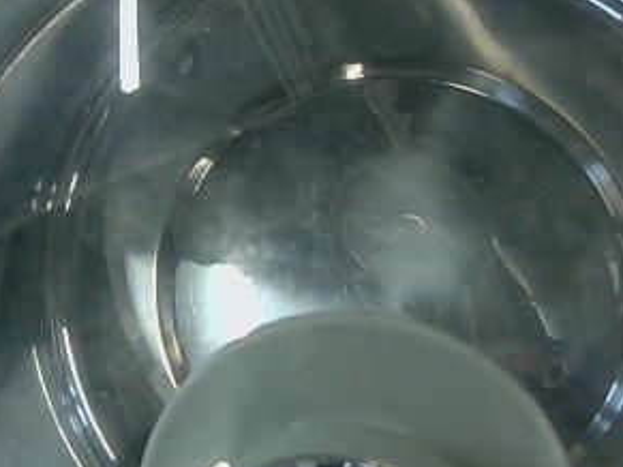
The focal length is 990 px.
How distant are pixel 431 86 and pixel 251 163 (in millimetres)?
54

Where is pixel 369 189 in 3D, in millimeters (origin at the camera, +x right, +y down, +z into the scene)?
(16, -12, 276)

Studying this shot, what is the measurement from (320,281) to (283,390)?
0.14m

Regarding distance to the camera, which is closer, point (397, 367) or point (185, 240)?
point (397, 367)

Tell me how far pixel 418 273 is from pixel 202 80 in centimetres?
8.1

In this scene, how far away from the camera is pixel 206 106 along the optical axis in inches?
10.24

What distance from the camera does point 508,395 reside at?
0.499 feet

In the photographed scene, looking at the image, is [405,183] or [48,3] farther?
[405,183]

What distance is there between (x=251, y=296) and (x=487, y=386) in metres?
0.14

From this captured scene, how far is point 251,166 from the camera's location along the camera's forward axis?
275mm

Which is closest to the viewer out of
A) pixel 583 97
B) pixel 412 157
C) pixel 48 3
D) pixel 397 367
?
pixel 397 367

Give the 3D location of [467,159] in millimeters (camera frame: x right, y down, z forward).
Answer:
(42, -20, 268)

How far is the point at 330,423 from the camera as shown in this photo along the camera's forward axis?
13.9cm

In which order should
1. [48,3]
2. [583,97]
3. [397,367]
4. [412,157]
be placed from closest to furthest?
[397,367] → [48,3] → [583,97] → [412,157]

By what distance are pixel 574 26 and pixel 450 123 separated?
0.05 meters

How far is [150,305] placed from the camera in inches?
11.01

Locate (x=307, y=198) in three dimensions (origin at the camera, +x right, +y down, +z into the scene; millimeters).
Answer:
(-1, -10, 278)

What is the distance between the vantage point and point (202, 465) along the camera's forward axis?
0.15 metres

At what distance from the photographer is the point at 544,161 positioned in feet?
0.85

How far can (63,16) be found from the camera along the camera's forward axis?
0.20 metres

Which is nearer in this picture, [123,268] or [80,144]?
[80,144]

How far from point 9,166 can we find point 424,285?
0.391 feet

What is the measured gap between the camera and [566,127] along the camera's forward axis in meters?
0.25
